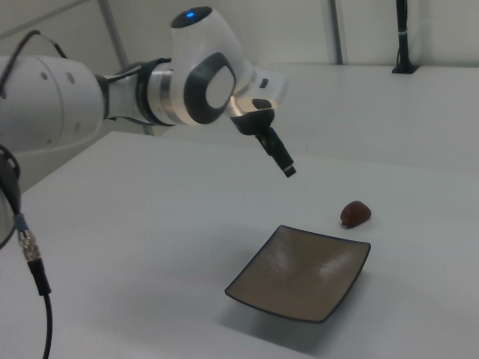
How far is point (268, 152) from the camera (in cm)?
100.2
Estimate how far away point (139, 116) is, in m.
0.860
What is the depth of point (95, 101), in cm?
64.1
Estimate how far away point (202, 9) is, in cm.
83.9
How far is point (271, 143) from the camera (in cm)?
96.0
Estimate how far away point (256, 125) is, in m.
0.959
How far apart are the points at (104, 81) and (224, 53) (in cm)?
18.2
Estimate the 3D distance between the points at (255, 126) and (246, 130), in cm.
2.0
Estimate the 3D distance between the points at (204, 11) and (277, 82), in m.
0.160
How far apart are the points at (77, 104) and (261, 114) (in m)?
0.385
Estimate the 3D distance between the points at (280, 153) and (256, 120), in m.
0.074
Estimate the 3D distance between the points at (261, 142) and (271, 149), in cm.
4.7
